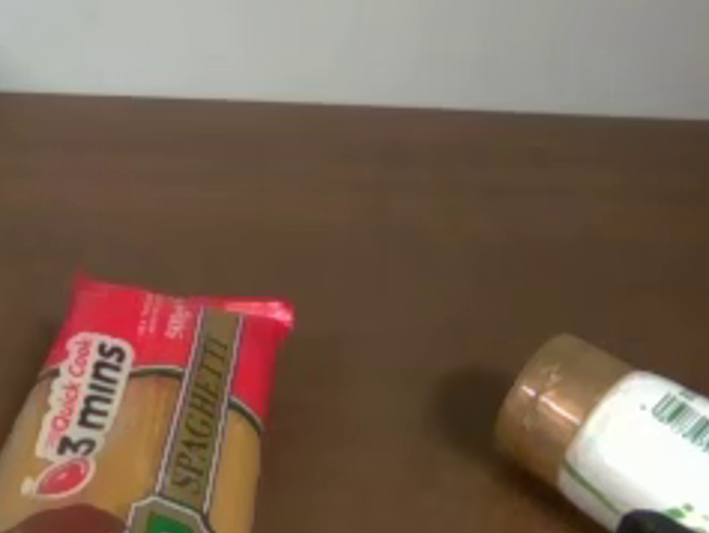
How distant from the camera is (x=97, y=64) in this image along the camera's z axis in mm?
600

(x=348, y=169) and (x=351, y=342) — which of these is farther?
(x=348, y=169)

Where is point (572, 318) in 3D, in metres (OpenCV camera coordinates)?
(0.091, 0.022, 0.458)

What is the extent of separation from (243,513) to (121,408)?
5.0 cm

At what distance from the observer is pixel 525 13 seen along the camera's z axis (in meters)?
0.61

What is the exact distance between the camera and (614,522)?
33.2 centimetres

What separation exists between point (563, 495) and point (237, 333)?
0.12 meters

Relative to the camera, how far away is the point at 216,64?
0.61 metres

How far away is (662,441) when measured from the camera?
0.33 meters

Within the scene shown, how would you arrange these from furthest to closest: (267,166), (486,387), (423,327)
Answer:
1. (267,166)
2. (423,327)
3. (486,387)

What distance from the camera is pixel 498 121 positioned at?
634 mm

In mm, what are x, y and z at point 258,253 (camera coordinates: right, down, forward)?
(-47, -6, 471)

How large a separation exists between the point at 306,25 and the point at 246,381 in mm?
325

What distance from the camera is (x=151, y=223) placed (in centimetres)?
48.4

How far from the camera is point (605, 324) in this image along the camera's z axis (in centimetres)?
45.7

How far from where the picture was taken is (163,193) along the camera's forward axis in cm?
50.9

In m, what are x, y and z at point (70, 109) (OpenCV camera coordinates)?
(-0.177, -0.098, 0.586)

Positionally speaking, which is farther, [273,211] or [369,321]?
[273,211]

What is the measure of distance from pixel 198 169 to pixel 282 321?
0.18 metres

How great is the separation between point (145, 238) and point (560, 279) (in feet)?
0.64

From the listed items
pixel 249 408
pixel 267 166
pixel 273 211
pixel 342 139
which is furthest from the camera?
pixel 342 139

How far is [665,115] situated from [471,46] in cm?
13.1

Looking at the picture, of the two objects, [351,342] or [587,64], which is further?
[587,64]
